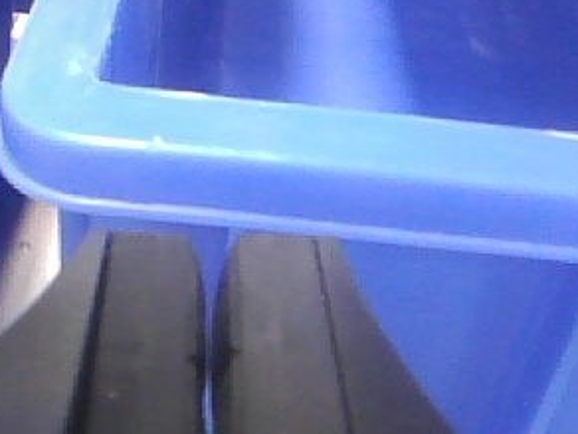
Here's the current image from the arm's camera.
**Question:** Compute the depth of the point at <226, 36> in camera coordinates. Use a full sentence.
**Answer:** The z-distance from the camera to the point at <226, 36> is 51.2 cm.

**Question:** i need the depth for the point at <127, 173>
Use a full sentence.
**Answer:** In camera coordinates, the point at <127, 173> has a depth of 16.2 cm.

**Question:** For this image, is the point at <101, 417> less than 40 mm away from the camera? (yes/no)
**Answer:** no

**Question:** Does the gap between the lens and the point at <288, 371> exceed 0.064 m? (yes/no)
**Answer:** yes

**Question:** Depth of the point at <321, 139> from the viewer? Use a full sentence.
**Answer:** In camera coordinates, the point at <321, 139> has a depth of 16.8 cm.

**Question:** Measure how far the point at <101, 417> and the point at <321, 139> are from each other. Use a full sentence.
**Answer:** Measured in 3D, the distance from the point at <101, 417> to the point at <321, 139> is 8.9 cm.

